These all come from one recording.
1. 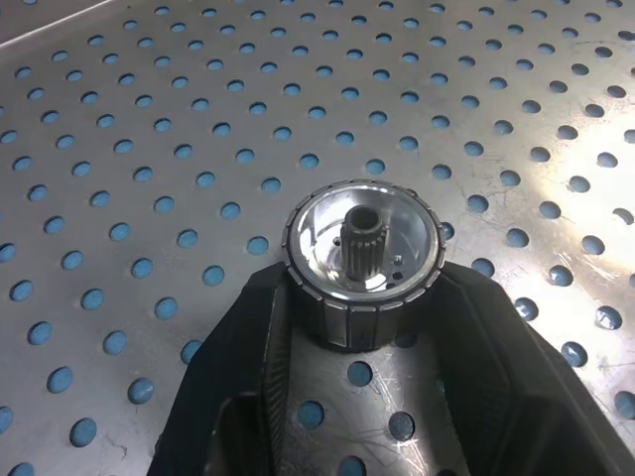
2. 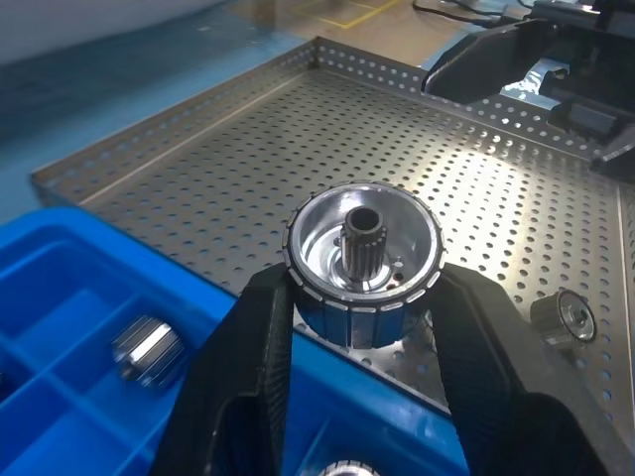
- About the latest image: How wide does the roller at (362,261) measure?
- About 3.5 centimetres
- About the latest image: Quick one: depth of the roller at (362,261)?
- About 8.8 centimetres
